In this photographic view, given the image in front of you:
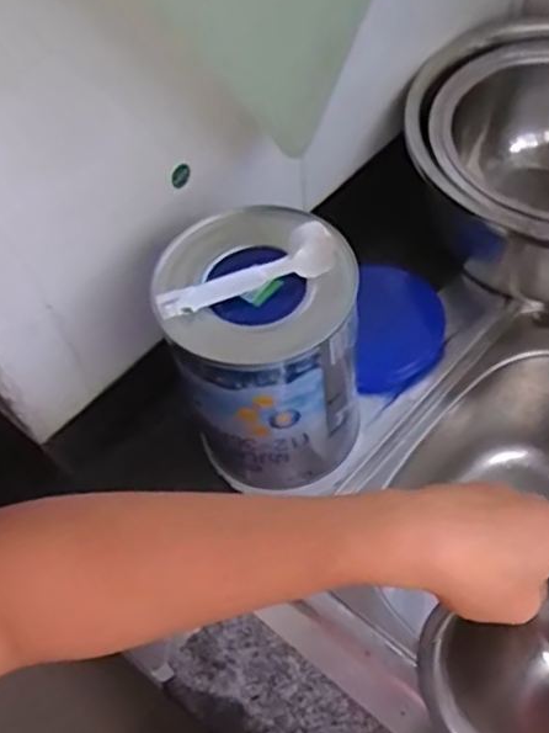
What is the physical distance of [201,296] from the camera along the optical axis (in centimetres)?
44.5

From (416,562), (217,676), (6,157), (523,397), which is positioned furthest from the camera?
(523,397)

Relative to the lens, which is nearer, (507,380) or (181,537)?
(181,537)

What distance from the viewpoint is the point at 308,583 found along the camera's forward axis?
1.017 feet

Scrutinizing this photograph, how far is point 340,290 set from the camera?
0.468 m

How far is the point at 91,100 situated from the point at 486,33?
1.145ft

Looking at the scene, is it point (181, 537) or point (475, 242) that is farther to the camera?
point (475, 242)

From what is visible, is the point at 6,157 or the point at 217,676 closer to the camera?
the point at 217,676

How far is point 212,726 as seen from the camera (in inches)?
18.79

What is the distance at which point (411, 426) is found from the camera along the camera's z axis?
0.605m

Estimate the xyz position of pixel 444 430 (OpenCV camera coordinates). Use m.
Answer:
(0.168, 0.065, 0.687)

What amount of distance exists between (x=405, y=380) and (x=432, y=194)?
17.0cm

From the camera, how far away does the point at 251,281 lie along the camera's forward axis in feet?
1.478

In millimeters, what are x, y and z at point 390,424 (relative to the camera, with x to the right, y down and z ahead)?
(100, 51, 600)

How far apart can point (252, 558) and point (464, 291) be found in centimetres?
43.3

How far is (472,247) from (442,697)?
0.418m

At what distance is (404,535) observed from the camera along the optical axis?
301 millimetres

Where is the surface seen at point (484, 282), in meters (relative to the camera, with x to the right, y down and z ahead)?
(0.197, -0.073, 0.676)

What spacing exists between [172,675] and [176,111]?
43.2 centimetres

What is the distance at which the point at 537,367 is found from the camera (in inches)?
26.60

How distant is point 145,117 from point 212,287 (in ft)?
0.770

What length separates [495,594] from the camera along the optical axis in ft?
1.013

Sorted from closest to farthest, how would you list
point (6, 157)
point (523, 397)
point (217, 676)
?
point (217, 676), point (6, 157), point (523, 397)
